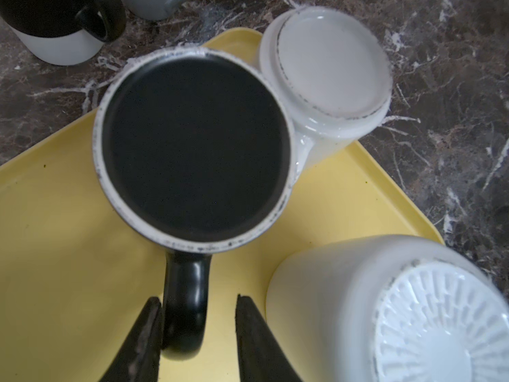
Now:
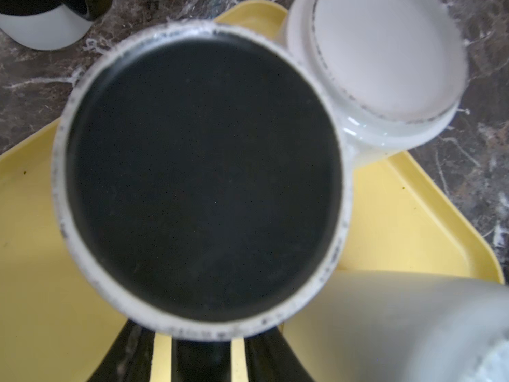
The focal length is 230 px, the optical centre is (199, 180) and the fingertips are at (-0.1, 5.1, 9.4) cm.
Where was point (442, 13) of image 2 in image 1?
[373, 40]
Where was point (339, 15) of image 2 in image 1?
[298, 42]
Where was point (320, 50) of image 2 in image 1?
[282, 66]
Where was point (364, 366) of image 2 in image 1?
[318, 305]
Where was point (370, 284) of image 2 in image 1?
[329, 247]
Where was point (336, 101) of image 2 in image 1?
[295, 104]
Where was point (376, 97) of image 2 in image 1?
[326, 101]
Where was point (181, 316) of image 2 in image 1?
[174, 236]
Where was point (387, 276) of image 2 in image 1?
[342, 240]
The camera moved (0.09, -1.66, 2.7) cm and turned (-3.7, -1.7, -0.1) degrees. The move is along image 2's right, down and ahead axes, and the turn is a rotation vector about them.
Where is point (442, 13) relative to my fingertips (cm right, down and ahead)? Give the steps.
Same point in image 1: (373, 40)
Lens distortion: small
Without the rotation = (373, 40) rotated by (3.7, 1.7, 0.1) degrees = (392, 15)
Disparity in x = 392 - 442 = -50 px
Pixels from centre = 392 - 199 = 193 px
Depth = (focal length * move right - pixels from centre * move ahead) / disparity = (230 * 0.09 - 193 * 2.7) / (-50) = (20.7 - 521.1) / (-50) = -500.4 / (-50) = 10.0 cm
Right of the camera: about 10.6 cm
Down from the camera: about -6.8 cm
From the fingertips = (right, down, depth) - fingertips = (10.6, -6.8, 10.0) - (-0.1, 5.1, 9.4) = (10.7, -11.9, 0.6) cm
Would closing now pinch that exact spot? no
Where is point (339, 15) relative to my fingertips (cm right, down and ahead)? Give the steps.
Same point in image 1: (298, 42)
Lens distortion: small
Without the rotation = (298, 42) rotated by (3.7, 1.7, 0.1) degrees = (311, 19)
Disparity in x = 311 - 339 = -28 px
Pixels from centre = 311 - 199 = 112 px
Depth = (focal length * move right - pixels from centre * move ahead) / disparity = (230 * 0.09 - 112 * 2.7) / (-28) = (20.7 - 302.4) / (-28) = -281.7 / (-28) = 10.1 cm
Right of the camera: about 6.2 cm
Down from the camera: about -6.8 cm
From the fingertips = (right, down, depth) - fingertips = (6.2, -6.8, 10.1) - (-0.1, 5.1, 9.4) = (6.3, -11.9, 0.7) cm
Would closing now pinch that exact spot? no
